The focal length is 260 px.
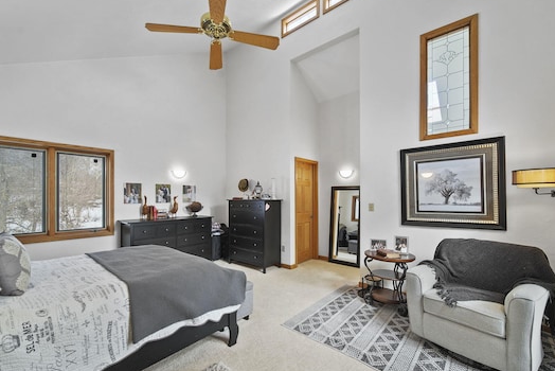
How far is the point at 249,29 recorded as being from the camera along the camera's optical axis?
17.0ft

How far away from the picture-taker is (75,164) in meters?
3.92

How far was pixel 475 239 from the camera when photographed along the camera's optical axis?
2.91m

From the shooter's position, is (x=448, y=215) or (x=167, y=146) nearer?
(x=448, y=215)

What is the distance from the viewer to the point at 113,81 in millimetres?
4251

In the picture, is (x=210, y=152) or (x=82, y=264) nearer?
(x=82, y=264)

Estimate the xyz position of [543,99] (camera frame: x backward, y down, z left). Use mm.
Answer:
(-2714, -853, -2642)

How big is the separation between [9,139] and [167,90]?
246 cm

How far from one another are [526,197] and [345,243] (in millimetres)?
2960

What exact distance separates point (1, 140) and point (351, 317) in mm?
4692

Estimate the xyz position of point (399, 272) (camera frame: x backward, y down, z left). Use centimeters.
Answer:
(-336, 112, -155)

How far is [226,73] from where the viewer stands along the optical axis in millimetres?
6027

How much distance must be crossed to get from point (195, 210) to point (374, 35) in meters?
4.13

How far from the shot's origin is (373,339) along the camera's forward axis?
2.44 m

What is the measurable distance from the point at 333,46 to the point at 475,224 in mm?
3480

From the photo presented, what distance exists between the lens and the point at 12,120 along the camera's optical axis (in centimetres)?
327

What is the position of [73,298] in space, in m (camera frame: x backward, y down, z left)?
(-1.59, 0.70, 1.27)

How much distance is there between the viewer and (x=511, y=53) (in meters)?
2.90

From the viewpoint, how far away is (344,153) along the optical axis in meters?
5.32

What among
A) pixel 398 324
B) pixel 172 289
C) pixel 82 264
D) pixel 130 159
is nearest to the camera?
pixel 172 289

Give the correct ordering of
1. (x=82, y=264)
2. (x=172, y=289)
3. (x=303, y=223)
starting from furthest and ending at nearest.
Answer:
(x=303, y=223), (x=82, y=264), (x=172, y=289)

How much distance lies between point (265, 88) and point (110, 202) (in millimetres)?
3489

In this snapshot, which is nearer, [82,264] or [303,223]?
[82,264]
